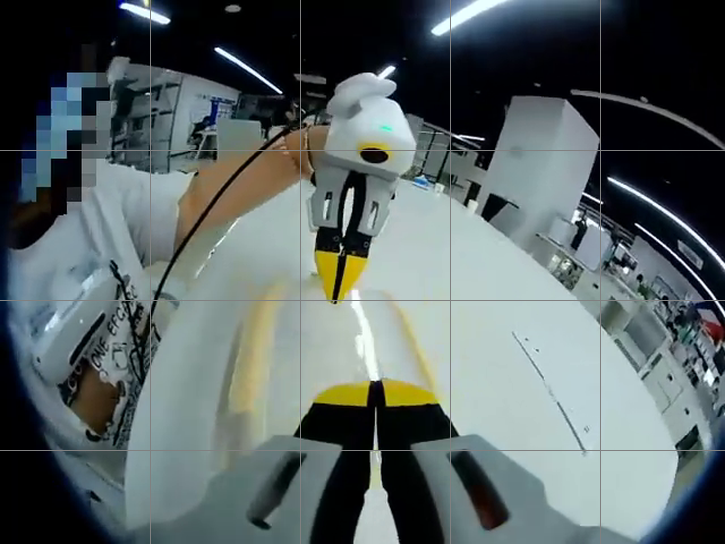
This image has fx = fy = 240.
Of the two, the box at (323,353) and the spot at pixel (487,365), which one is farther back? The spot at pixel (487,365).
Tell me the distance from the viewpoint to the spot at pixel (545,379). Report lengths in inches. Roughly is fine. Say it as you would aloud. Twelve inches.
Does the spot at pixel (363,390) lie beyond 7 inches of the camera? No.
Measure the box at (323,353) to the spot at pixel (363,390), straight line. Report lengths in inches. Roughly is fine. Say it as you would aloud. Seven inches.
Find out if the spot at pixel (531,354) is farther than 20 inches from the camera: No.
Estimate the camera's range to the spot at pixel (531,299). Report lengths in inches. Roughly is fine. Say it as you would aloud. Twenty-two inches.
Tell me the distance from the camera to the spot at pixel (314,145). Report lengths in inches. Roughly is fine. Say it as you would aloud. Nine inches.
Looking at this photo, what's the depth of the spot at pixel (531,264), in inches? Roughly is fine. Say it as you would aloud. Thirty-six inches.
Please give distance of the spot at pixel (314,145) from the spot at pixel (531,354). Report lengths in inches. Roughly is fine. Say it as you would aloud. Nineteen inches.
